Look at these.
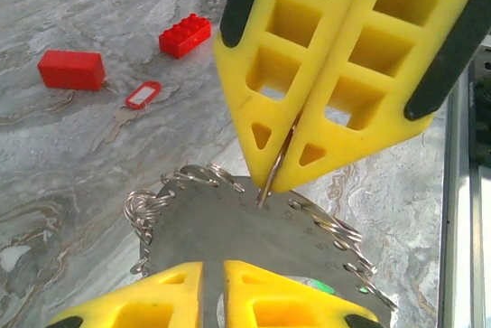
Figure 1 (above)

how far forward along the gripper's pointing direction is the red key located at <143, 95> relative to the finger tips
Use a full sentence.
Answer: Ignoring sideways offset, the red key located at <143, 95> is ahead of the fingertips along the approach axis by 292 millimeters.
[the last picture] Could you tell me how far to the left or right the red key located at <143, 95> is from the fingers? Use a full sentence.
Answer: To be in line with the red key located at <143, 95>, the fingertips should slide 71 millimeters to the left.
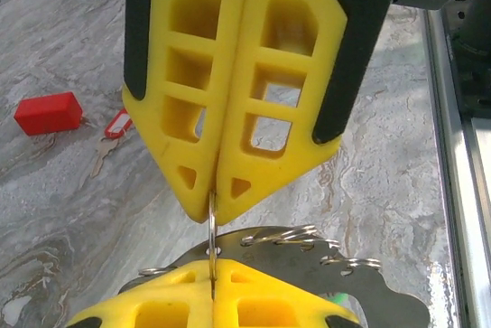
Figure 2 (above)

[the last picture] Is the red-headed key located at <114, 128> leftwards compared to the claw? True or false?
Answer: true
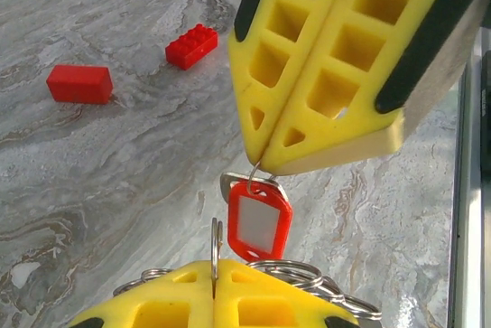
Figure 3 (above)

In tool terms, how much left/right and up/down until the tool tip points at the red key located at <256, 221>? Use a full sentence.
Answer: The end effector points straight at the red key located at <256, 221> after shifting 15 millimeters to the right and 1 millimeter up.
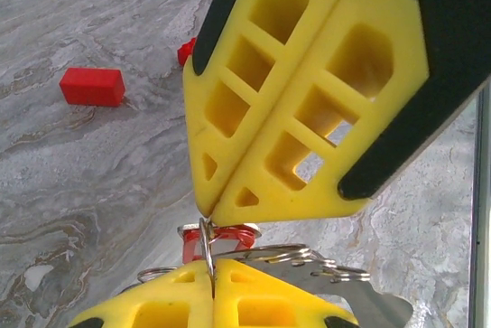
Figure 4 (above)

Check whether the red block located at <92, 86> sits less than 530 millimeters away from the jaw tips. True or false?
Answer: true
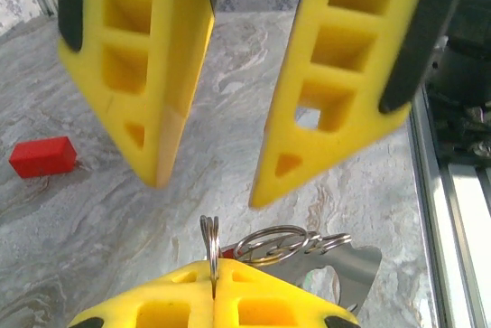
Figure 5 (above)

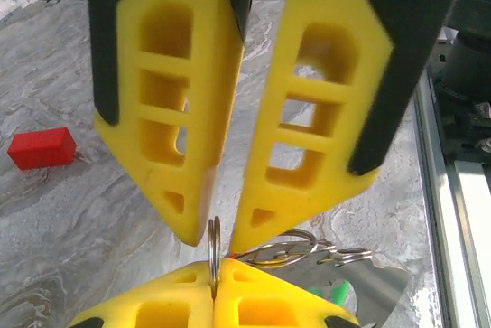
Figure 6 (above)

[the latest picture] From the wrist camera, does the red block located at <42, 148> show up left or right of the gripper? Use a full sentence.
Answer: With the gripper as reference, the red block located at <42, 148> sits to the left.
